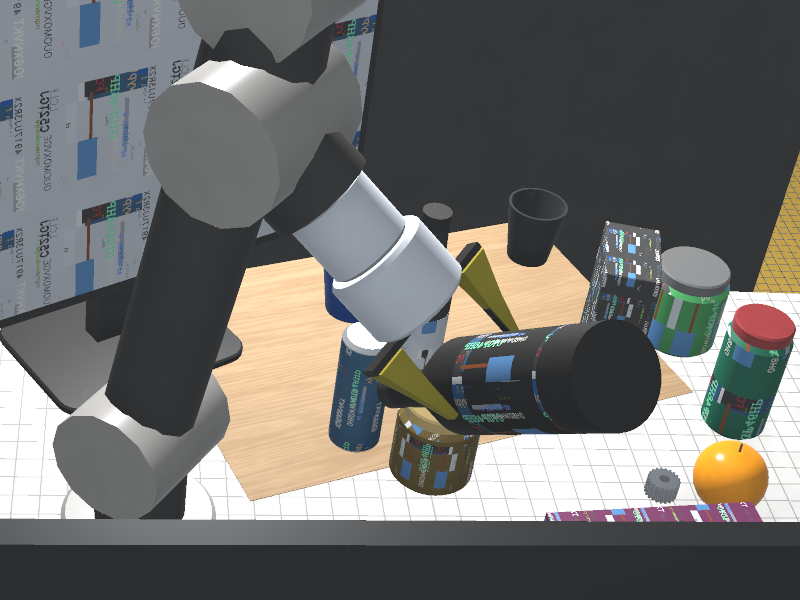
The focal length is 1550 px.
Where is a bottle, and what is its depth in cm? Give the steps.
Location: (544, 380)
Endpoints: (516, 330), (521, 434)
Size in pixels = √((521 - 516)² + (434 - 330)²) = 104 px
Real size ≈ 7.4 cm
Distance from the camera = focal length · real size / size in pixels = 1550 · 7.4 / 104 = 110.3 cm
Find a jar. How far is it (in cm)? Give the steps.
Location: (748, 371)
Endpoints: (716, 361), (780, 382)
Size in pixels = √((780 - 716)² + (382 - 361)²) = 67 px
Real size ≈ 7.0 cm
Distance from the camera = focal length · real size / size in pixels = 1550 · 7.0 / 67 = 161.9 cm
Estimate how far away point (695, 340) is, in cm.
177.2
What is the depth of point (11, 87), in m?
1.394
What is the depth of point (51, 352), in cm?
163.0
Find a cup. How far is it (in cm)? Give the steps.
Location: (533, 225)
Endpoints: (535, 266), (538, 188)
Size in pixels = √((538 - 535)² + (266 - 188)²) = 78 px
Real size ≈ 9.7 cm
Distance from the camera = focal length · real size / size in pixels = 1550 · 9.7 / 78 = 192.8 cm
